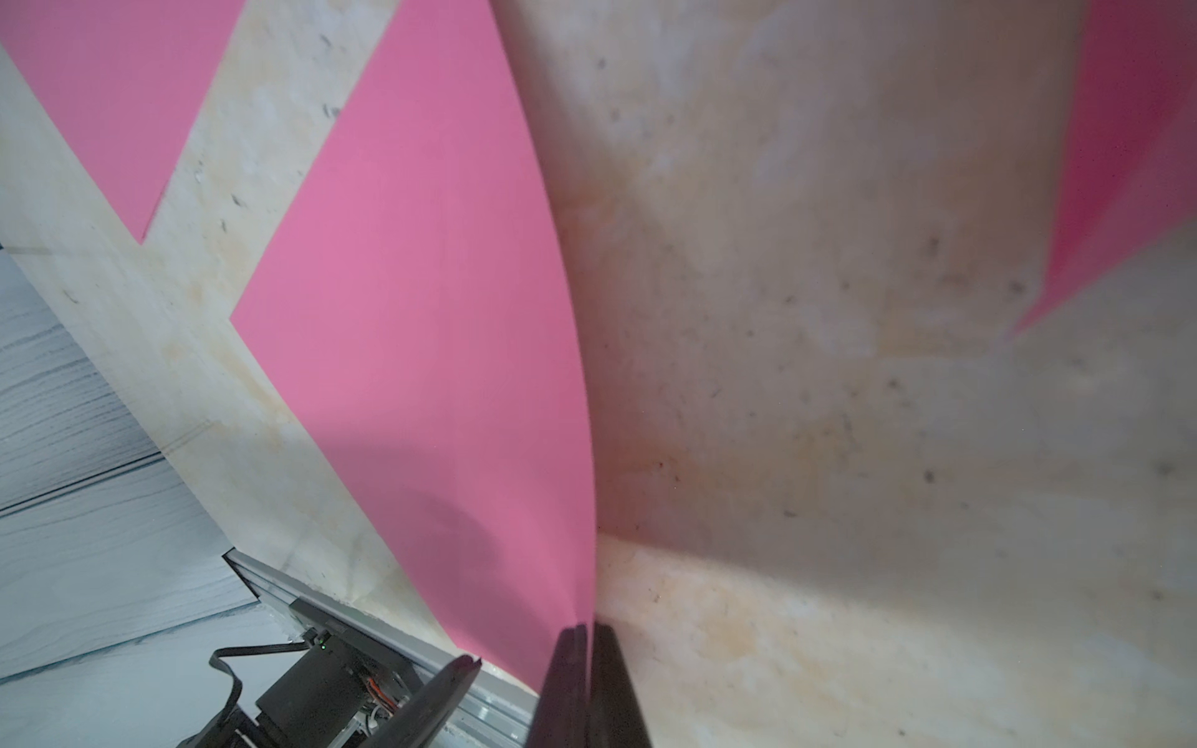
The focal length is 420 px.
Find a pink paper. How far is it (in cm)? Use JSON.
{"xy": [405, 315], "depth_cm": 11.0}
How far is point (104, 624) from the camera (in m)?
0.446
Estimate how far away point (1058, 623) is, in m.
0.066
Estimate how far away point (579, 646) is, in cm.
8.4
